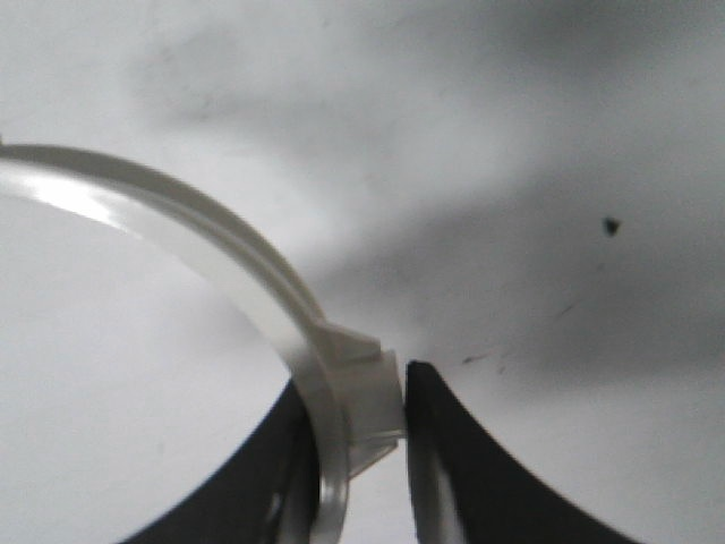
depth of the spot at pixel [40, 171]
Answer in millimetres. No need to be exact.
89
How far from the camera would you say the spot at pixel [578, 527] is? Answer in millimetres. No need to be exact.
62
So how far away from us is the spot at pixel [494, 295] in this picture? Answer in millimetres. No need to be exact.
168
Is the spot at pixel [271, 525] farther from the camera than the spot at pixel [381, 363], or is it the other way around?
spot at pixel [381, 363]
